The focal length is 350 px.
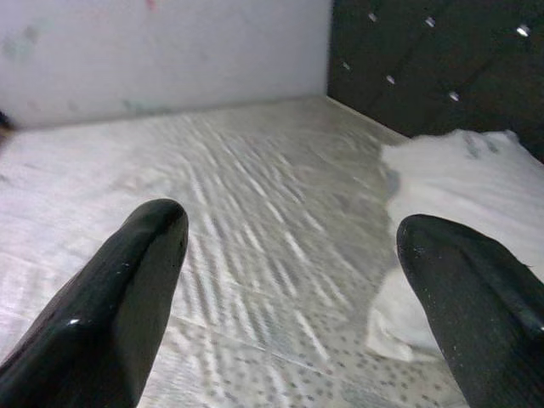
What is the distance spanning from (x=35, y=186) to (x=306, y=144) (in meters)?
0.759

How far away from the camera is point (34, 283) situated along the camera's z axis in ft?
1.969

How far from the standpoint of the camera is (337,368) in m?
0.469

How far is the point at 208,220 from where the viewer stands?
75.3 centimetres

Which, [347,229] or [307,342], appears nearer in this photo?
[307,342]

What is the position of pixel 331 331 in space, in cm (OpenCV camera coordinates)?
(8.7, 19.1, 51.8)

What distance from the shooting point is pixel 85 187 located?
2.850 feet

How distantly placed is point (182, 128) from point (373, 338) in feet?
3.126

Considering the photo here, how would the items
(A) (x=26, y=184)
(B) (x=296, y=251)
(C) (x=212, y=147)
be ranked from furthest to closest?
(C) (x=212, y=147)
(A) (x=26, y=184)
(B) (x=296, y=251)

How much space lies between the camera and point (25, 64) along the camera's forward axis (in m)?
1.111

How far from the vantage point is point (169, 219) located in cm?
8.9

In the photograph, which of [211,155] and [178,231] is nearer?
[178,231]

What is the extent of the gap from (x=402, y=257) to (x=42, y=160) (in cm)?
114.6

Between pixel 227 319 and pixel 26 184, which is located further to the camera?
pixel 26 184

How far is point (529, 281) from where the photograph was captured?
65 mm

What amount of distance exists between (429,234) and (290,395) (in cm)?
42.2

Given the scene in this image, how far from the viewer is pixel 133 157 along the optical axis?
3.304ft

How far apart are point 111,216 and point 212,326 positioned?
1.290ft

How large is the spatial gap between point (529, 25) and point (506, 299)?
93.6 cm

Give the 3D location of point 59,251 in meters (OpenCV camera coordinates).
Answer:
(-0.418, 0.091, 0.670)

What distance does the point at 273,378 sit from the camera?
0.456 m

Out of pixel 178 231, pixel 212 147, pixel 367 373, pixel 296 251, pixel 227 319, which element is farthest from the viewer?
pixel 212 147

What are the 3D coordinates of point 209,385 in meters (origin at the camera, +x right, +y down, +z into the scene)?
(-0.083, 0.237, 0.449)
